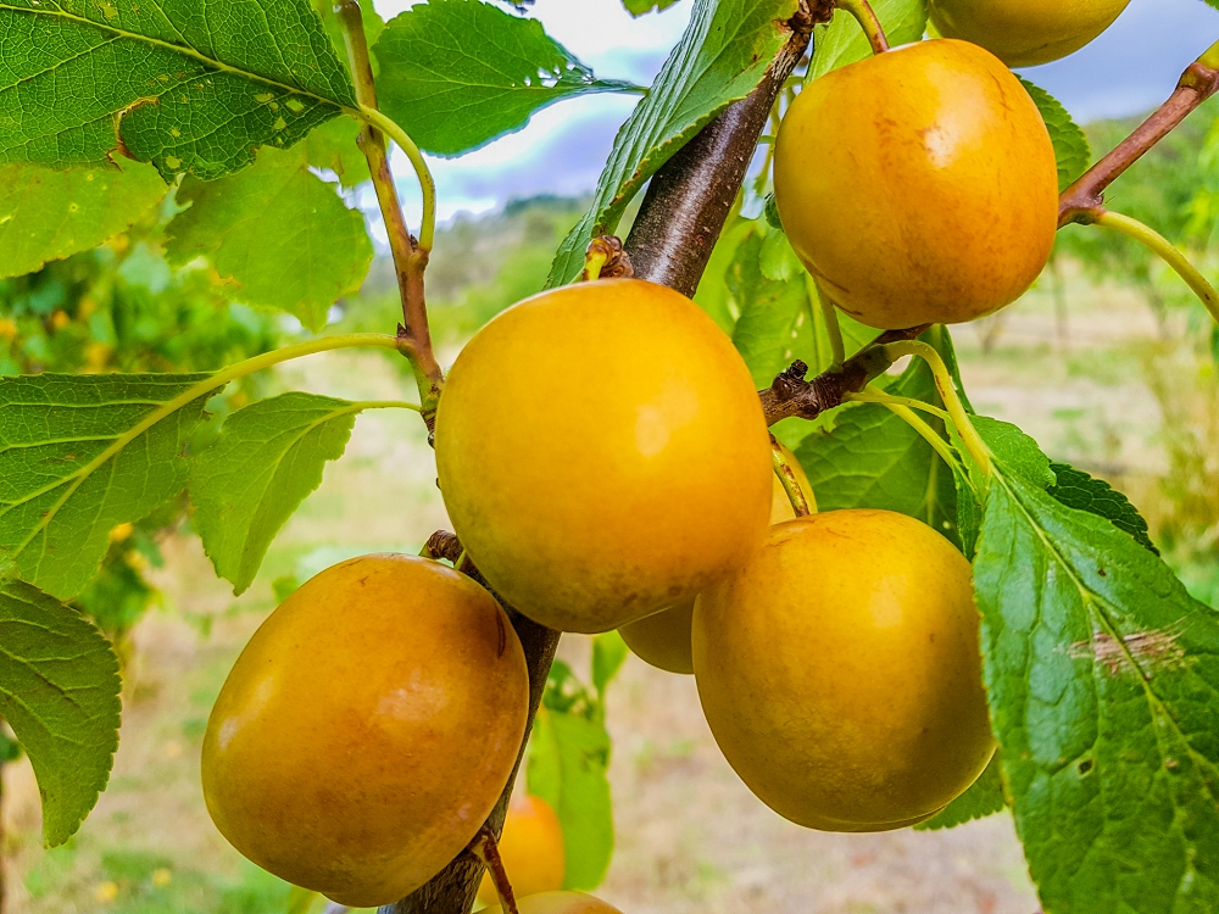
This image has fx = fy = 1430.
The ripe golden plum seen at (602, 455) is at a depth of 5.9 in.
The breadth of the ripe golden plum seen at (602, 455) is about 1.4 in.
